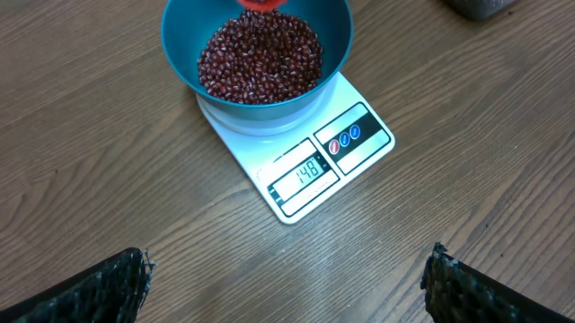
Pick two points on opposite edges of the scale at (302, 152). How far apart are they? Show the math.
Physical span: about 15.0 cm
Opposite edges: (240, 164), (350, 85)
Apparent span = sqrt((350 - 240)^2 + (164 - 85)^2) = 135 px
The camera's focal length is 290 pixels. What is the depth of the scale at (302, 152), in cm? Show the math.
Depth = focal length * physical span / apparent span = 290 * 15.0 / 135 = 32.2 cm
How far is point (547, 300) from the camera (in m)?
0.282
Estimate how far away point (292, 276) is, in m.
0.284
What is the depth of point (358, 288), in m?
0.282
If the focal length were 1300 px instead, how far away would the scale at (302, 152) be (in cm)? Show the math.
Depth = focal length * physical span / apparent span = 1300 * 15.0 / 135 = 144.4 cm
